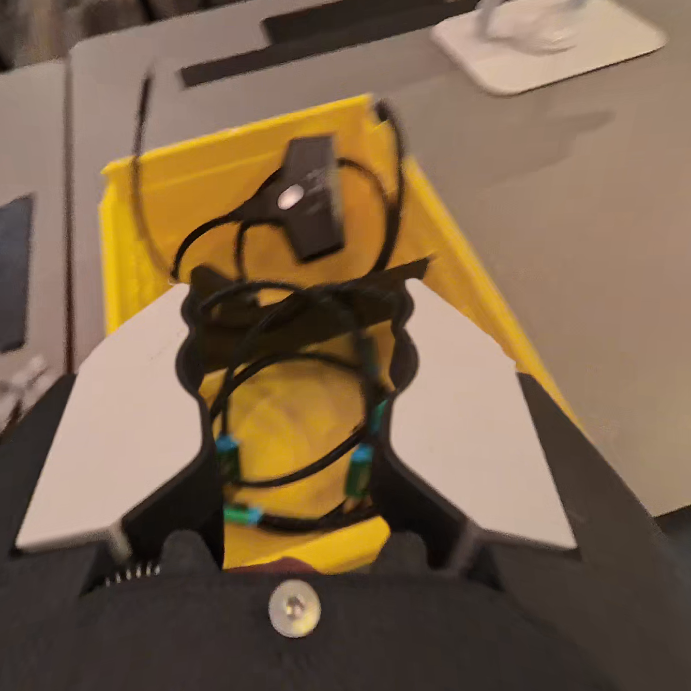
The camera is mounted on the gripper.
Q1. Estimate how far from the lens the point at (461,45) is.
(a) 12 centimeters
(b) 6 centimeters
(c) 25 centimeters
(d) 51 centimeters
A1. d

Q2. Which is nearer in depth, the point at (374,468) or the point at (251,425)?
(a) the point at (374,468)
(b) the point at (251,425)
A2. a

Q3. Does the camera see the point at (61,450) from a shorter distance than the point at (486,292)?
(a) Yes
(b) No
A3. a

Q4. What's the camera's distance to the point at (345,328)?
(a) 16 centimeters
(b) 9 centimeters
(c) 31 centimeters
A4. c

Q5. I want to know how far the point at (457,97) is from the camera.
(a) 26 centimeters
(b) 47 centimeters
A5. b

